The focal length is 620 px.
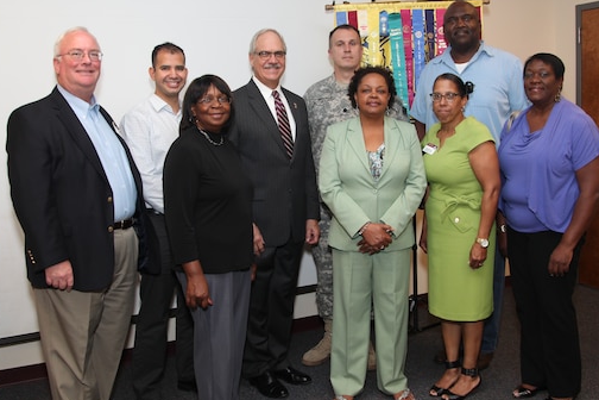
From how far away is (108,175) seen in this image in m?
2.56

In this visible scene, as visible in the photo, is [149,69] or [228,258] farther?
[149,69]

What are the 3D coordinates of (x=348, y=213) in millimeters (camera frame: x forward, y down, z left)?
(2877, 63, -230)

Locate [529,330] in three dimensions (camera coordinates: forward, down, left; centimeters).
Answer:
(308, 65, -115)

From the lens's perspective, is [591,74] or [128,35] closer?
[128,35]

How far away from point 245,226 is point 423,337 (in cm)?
195

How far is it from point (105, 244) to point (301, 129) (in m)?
1.19

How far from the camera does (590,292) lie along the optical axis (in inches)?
192

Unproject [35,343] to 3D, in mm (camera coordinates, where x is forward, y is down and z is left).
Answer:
(3628, 826, 1527)

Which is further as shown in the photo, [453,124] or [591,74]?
[591,74]

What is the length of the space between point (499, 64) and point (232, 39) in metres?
1.61

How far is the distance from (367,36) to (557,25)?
2.09 metres

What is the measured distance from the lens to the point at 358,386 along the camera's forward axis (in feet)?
10.2

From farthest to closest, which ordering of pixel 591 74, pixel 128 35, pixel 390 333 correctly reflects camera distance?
1. pixel 591 74
2. pixel 128 35
3. pixel 390 333

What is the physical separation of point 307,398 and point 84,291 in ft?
4.38

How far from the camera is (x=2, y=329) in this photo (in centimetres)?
353

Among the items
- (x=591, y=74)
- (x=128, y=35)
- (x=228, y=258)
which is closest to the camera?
(x=228, y=258)

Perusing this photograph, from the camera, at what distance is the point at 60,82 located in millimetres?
2552

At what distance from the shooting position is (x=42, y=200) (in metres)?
2.34

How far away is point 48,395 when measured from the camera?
3.43m

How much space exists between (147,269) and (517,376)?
81.1 inches

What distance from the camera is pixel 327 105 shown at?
135 inches

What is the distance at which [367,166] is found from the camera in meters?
2.90
